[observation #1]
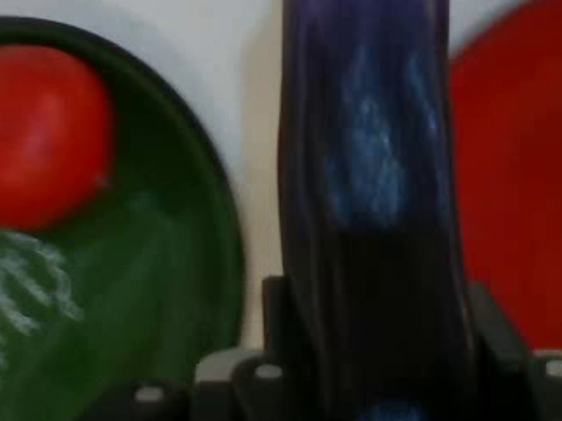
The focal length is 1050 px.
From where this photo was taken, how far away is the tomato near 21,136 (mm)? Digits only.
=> 379
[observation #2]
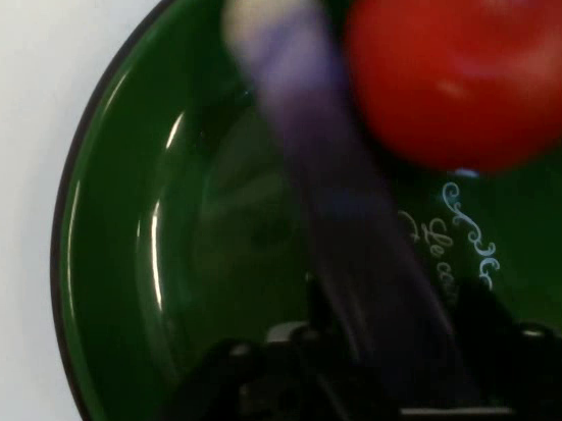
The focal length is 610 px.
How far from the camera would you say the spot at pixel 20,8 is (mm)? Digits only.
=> 245
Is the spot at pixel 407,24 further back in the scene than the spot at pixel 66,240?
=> No.
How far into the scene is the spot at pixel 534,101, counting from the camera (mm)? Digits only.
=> 155
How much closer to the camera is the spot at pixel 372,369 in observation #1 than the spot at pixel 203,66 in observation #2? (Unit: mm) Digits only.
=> 68
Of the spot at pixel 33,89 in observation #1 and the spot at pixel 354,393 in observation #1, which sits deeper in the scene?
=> spot at pixel 33,89 in observation #1
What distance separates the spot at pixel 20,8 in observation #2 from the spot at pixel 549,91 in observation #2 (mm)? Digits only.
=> 198
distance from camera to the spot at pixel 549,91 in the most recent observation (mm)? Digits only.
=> 154
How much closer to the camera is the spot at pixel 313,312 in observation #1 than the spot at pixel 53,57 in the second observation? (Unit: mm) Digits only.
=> 87
